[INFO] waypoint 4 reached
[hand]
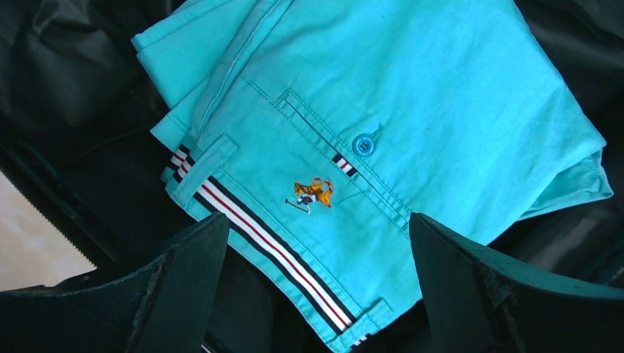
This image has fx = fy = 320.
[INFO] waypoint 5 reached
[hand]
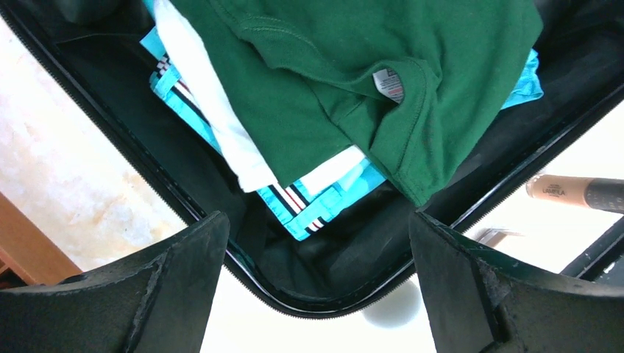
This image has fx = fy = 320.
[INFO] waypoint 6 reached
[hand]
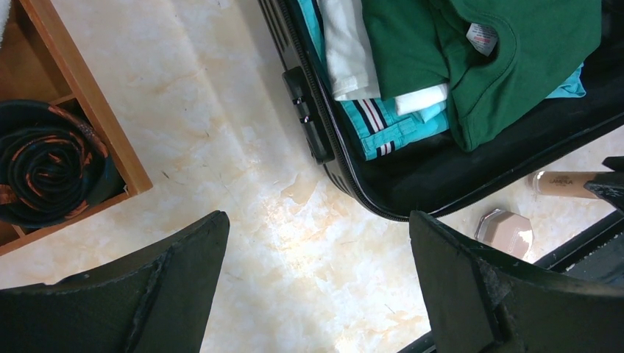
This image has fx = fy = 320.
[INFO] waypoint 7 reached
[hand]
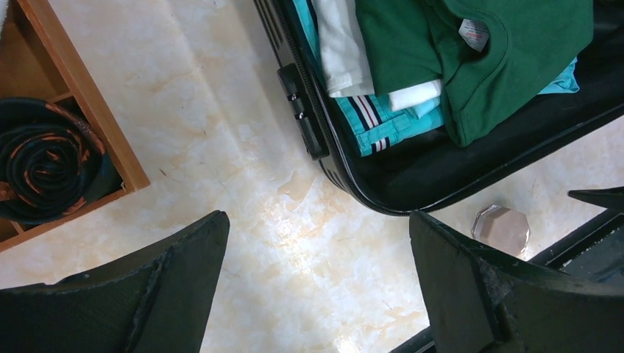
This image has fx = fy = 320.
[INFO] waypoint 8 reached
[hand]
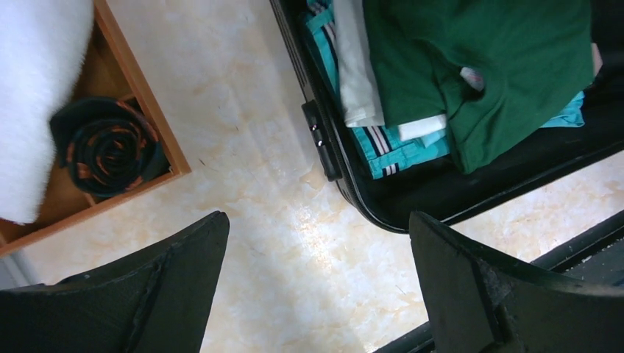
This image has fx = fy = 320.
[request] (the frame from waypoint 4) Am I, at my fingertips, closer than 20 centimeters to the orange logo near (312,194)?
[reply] Yep
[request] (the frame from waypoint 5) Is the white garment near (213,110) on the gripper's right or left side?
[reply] Left
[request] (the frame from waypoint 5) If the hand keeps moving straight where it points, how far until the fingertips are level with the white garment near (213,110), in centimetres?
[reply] 11.8 centimeters
